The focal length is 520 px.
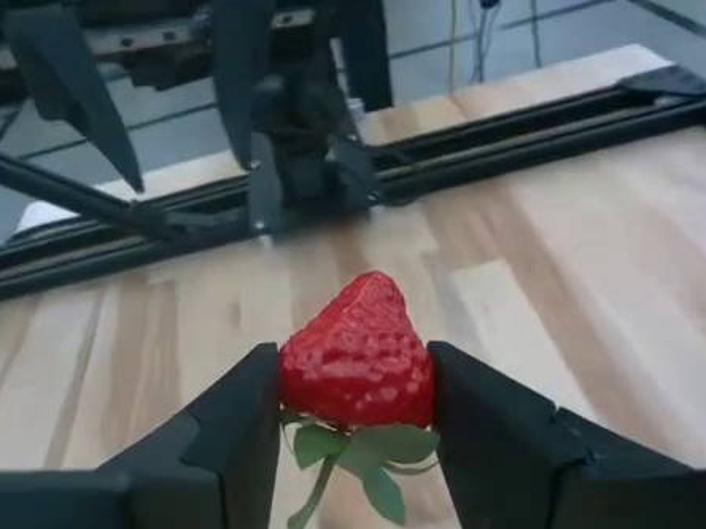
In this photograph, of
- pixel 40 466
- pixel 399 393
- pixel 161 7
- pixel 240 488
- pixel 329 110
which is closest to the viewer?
pixel 240 488

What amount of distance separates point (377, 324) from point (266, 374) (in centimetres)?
2.3

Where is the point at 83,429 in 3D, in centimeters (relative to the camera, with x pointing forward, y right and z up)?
(36.6, -20.2, -12.4)

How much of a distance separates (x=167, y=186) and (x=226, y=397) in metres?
0.55

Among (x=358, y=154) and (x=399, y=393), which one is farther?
(x=358, y=154)

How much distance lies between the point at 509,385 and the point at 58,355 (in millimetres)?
445

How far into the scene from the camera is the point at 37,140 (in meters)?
2.81

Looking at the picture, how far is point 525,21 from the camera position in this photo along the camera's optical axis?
9.351 ft

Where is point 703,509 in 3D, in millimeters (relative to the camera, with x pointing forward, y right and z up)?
(42, 27, -19)

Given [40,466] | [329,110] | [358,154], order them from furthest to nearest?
[358,154], [329,110], [40,466]

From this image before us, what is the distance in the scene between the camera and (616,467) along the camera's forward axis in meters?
0.06

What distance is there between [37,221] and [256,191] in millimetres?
271

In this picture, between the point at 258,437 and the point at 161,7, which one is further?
the point at 161,7

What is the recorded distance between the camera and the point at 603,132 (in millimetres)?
507

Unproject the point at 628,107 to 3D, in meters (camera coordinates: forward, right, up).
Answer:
(0.528, 0.265, 0.152)

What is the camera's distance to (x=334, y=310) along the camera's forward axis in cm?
10.2

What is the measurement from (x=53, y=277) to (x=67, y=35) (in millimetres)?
357

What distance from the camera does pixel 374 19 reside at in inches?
31.48

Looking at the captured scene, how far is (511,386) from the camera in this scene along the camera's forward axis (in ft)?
0.28

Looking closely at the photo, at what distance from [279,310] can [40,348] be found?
221 mm

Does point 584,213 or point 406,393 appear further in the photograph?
point 584,213

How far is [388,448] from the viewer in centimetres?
9.5

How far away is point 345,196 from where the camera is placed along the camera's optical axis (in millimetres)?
478
